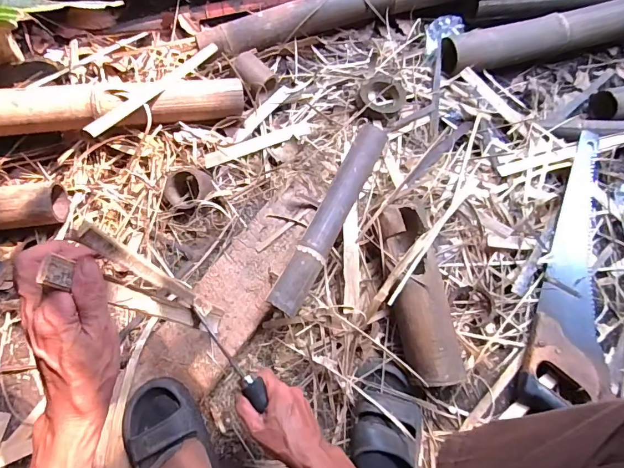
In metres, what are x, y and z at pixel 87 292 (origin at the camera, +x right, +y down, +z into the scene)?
(-0.165, 0.043, 0.287)

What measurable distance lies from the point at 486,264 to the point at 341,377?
12.58 inches

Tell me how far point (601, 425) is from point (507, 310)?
1.147 ft

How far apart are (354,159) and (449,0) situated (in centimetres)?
46.5

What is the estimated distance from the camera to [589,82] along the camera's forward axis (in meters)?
0.919

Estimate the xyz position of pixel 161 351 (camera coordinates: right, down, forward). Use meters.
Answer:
(-0.233, 0.181, 0.612)

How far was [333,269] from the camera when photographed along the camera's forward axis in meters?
0.686

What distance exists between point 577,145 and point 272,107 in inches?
22.77

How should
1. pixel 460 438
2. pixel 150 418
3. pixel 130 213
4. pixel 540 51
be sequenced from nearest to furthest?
1. pixel 460 438
2. pixel 150 418
3. pixel 130 213
4. pixel 540 51

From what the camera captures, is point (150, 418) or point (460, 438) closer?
point (460, 438)

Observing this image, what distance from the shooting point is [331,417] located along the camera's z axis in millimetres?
654

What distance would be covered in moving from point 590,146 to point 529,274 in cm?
28.2

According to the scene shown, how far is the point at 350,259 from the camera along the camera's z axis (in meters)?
0.674

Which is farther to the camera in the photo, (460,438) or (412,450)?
(412,450)

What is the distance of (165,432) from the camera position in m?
0.545

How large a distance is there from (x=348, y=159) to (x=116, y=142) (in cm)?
44.5

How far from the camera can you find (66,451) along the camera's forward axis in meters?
0.281

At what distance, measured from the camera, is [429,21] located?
0.901 meters

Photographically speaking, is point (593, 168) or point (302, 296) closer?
point (302, 296)

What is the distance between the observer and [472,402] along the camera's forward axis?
26.47 inches

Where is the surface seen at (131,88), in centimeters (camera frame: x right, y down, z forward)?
(-33.1, -26.7, 72.1)

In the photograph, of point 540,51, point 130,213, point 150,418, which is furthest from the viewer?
point 540,51

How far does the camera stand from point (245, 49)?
2.774 feet
